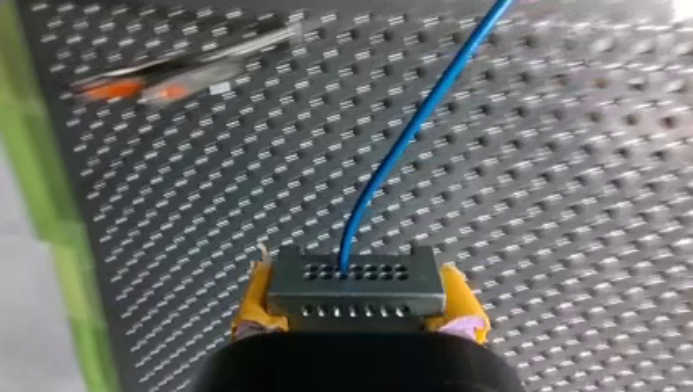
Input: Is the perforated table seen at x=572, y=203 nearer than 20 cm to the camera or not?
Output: no
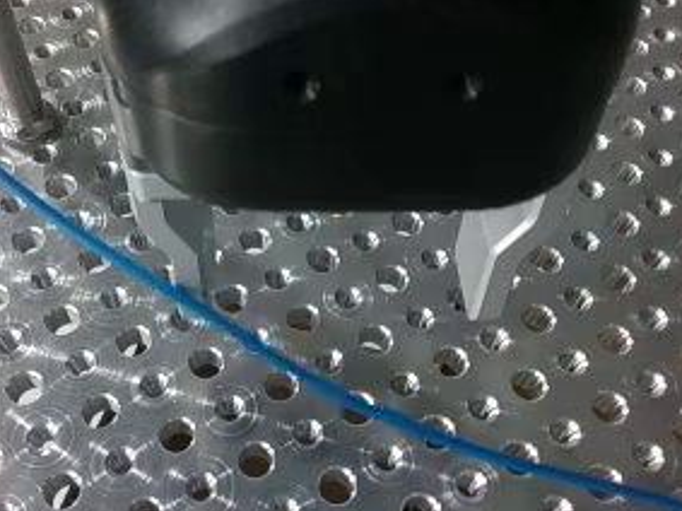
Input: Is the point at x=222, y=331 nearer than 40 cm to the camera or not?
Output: yes
